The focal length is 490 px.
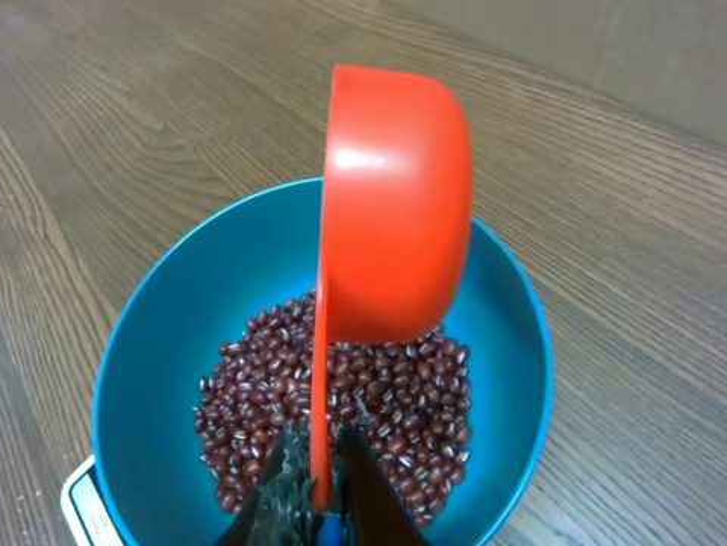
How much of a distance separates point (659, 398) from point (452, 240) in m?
0.204

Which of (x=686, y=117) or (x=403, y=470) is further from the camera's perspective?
(x=686, y=117)

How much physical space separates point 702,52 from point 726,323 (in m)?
0.165

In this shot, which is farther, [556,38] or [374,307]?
[556,38]

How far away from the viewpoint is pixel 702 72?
0.313 metres

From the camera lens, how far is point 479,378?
0.705 feet

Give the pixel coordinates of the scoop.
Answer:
(394, 213)

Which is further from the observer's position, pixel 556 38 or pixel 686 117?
pixel 556 38

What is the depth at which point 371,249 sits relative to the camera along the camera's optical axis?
10.3 centimetres

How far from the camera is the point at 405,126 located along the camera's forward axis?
0.104 metres

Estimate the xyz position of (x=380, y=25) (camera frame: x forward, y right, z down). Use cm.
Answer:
(47.4, 1.6, -23.9)

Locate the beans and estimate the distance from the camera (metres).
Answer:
(408,410), 0.209 metres

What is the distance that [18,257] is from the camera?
373 millimetres

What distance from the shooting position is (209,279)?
9.09 inches

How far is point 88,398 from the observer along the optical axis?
11.63 inches

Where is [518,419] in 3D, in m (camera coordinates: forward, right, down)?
(0.177, 0.054, 0.052)

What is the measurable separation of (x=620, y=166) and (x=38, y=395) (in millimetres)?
407

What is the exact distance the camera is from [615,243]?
0.302m

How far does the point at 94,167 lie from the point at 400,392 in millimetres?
359
